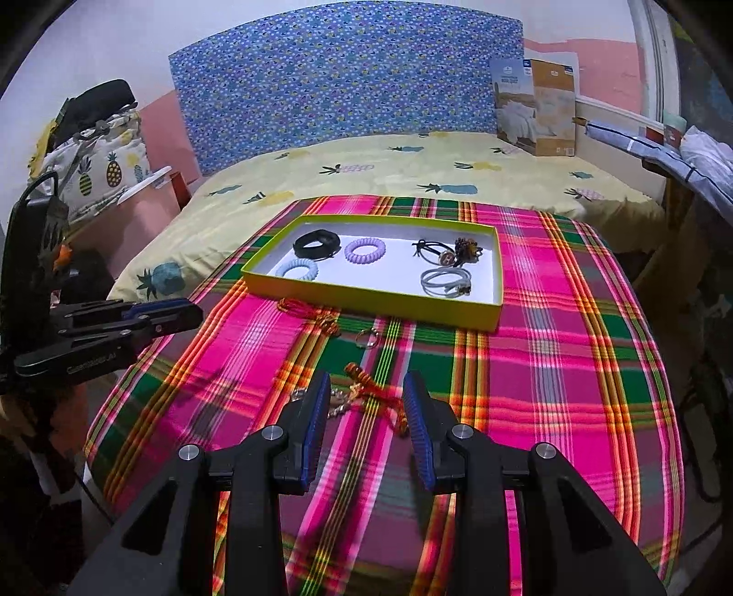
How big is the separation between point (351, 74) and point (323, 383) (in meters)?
1.538

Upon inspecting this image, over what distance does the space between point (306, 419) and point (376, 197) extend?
0.475 m

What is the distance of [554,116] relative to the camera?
0.892 metres

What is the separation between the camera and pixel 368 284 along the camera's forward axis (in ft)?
1.007

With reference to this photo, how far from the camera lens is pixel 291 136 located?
125.9 cm

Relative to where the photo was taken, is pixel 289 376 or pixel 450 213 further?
pixel 450 213

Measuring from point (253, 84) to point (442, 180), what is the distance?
1.134 meters

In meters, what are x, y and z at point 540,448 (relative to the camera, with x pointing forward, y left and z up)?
(0.065, -0.053, -0.042)

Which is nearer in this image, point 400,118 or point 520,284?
point 520,284

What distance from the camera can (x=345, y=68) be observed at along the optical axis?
103.4cm

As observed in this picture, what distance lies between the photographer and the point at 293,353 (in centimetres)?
24.9

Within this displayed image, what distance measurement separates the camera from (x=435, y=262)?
324 mm

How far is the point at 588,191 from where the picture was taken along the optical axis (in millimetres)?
689

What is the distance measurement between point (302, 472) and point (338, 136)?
1555 millimetres

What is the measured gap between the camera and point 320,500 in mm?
151

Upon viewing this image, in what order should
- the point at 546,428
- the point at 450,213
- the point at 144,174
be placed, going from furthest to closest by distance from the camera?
the point at 144,174, the point at 450,213, the point at 546,428

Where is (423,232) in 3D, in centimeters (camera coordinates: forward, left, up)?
(35.7, -7.7, 9.9)

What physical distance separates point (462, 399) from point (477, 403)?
0.012 meters

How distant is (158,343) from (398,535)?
0.324 meters

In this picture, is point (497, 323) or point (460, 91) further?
point (460, 91)

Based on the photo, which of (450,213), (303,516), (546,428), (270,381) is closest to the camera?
(303,516)

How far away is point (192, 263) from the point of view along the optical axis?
0.592 meters

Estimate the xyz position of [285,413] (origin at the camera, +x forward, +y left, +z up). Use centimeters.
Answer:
(9.2, 2.8, -3.7)
